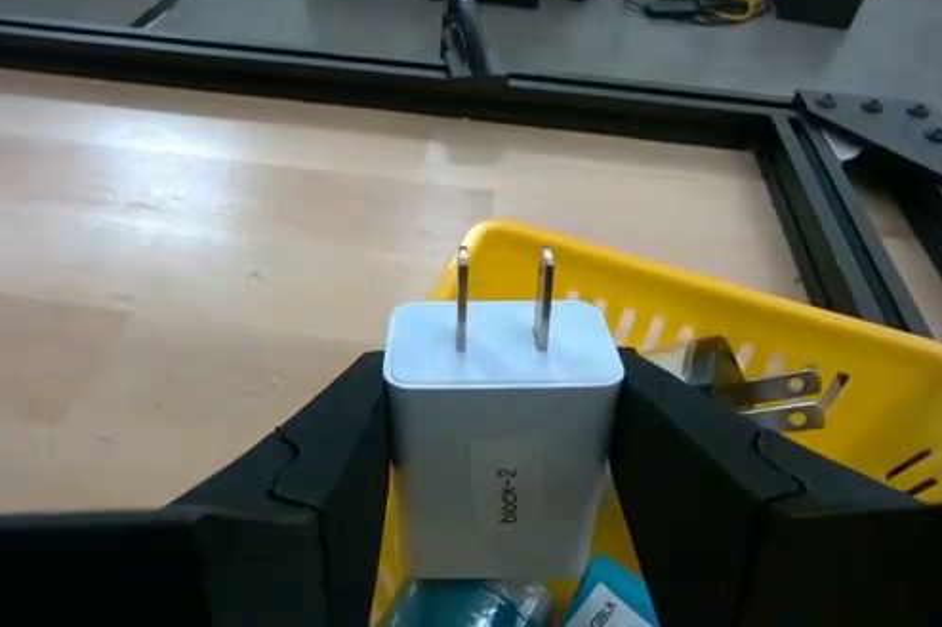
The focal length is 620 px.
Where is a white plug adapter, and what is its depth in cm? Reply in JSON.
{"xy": [504, 370], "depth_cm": 9.3}
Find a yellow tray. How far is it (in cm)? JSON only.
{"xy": [910, 416], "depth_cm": 13.2}
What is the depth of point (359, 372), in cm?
9.6
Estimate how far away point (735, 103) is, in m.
0.281
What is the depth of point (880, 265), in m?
0.207
